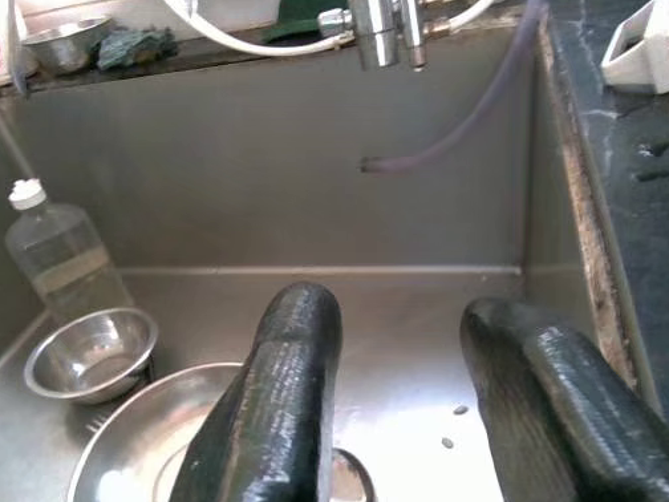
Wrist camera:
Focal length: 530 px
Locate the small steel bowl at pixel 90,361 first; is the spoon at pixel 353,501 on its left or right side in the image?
Right
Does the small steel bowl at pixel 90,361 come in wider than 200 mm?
Nope
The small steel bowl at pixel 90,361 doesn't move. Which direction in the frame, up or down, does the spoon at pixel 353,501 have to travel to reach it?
Up
